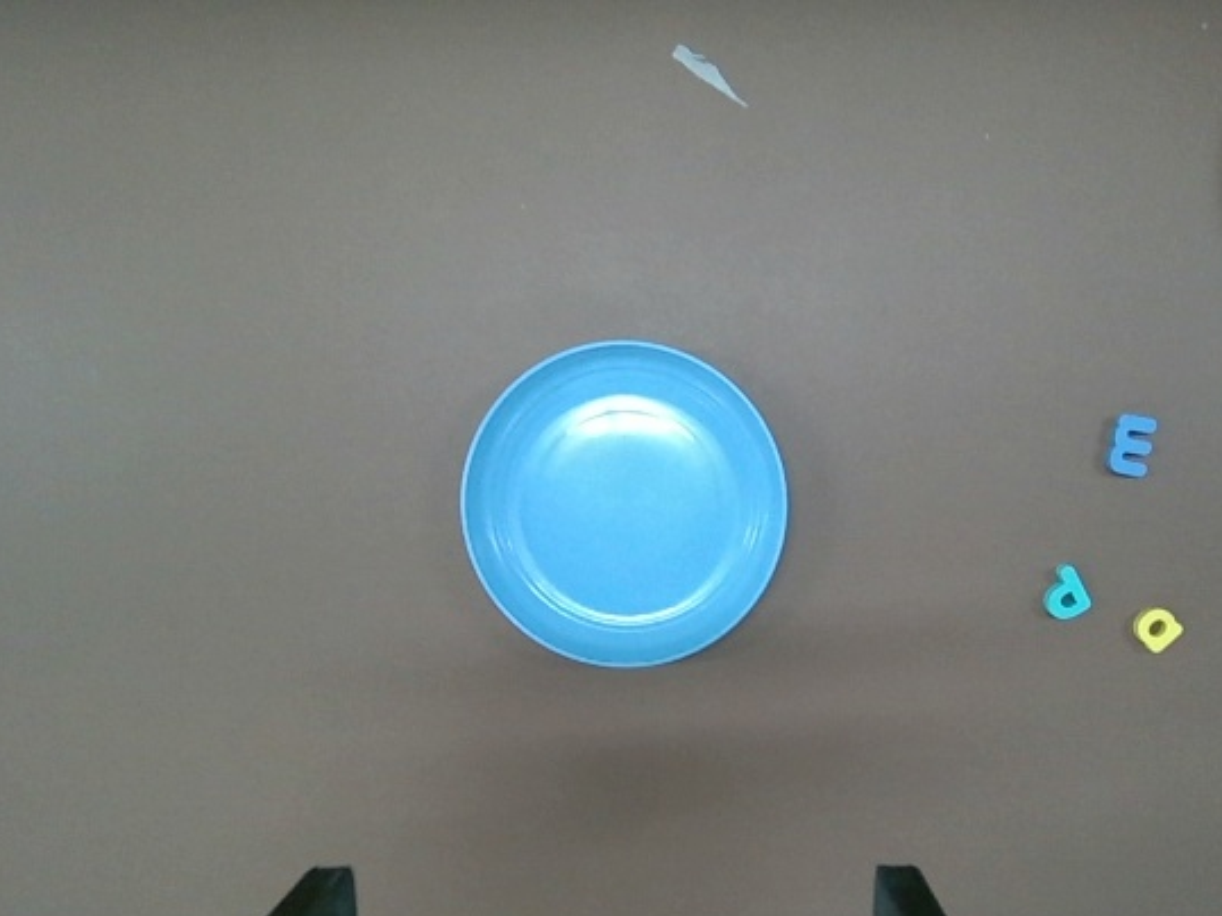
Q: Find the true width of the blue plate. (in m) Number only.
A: 0.196
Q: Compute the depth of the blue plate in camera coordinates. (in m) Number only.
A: 0.547
